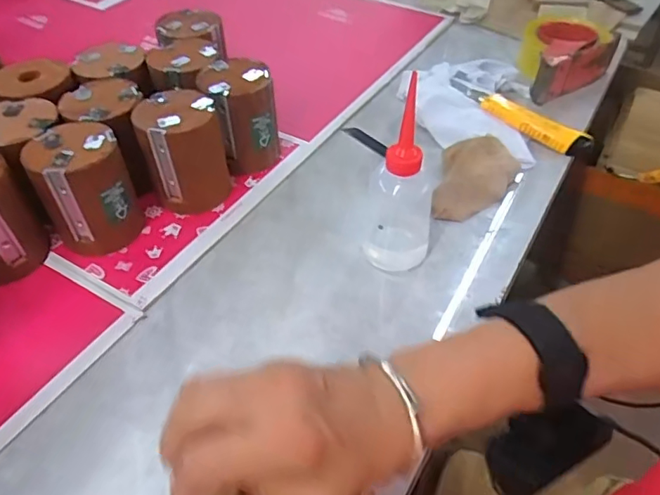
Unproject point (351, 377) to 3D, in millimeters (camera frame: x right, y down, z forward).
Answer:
(10, 62, 251)

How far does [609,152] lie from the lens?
928 millimetres

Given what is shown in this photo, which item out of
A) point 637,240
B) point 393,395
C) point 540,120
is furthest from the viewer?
point 637,240

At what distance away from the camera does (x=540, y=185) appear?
1.873 ft

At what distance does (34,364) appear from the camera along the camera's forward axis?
1.471ft

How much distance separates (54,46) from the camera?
2.743ft

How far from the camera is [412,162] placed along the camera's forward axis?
16.64 inches

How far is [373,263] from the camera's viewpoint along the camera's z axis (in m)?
0.495

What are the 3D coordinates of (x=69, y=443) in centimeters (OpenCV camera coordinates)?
(-18.9, 14.2, 38.3)

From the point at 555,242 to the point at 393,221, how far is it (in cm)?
66.3

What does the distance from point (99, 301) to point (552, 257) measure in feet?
2.935

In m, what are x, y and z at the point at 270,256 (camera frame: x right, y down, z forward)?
(-0.057, 0.008, 0.508)

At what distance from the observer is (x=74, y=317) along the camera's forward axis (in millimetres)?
469

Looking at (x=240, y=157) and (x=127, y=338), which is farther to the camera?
(x=240, y=157)

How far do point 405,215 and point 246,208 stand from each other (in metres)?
0.164

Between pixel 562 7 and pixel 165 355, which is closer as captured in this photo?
pixel 165 355

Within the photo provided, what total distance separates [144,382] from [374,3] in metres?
0.765

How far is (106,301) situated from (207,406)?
0.283 meters

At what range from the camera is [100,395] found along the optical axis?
1.328 ft

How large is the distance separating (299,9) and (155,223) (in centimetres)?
54.1

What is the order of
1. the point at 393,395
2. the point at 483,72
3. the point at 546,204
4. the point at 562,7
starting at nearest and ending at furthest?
the point at 393,395, the point at 546,204, the point at 483,72, the point at 562,7

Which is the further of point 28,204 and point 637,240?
point 637,240

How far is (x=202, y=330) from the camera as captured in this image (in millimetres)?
451
